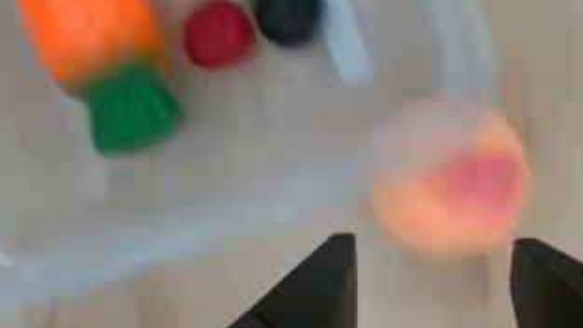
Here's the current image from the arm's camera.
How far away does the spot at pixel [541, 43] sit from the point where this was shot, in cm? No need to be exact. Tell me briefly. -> The spot at pixel [541, 43] lies at roughly 21 cm from the camera.
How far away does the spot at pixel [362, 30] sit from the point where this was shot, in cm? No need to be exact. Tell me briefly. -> The spot at pixel [362, 30] lies at roughly 22 cm from the camera.
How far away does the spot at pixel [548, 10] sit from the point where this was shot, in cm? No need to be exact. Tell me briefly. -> The spot at pixel [548, 10] lies at roughly 21 cm from the camera.
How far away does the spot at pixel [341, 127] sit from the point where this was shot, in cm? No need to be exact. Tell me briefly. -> The spot at pixel [341, 127] lies at roughly 23 cm from the camera.
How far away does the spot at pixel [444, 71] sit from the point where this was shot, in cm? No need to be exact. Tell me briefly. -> The spot at pixel [444, 71] lies at roughly 22 cm from the camera.
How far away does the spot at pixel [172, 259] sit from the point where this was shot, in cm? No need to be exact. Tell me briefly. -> The spot at pixel [172, 259] lies at roughly 24 cm from the camera.
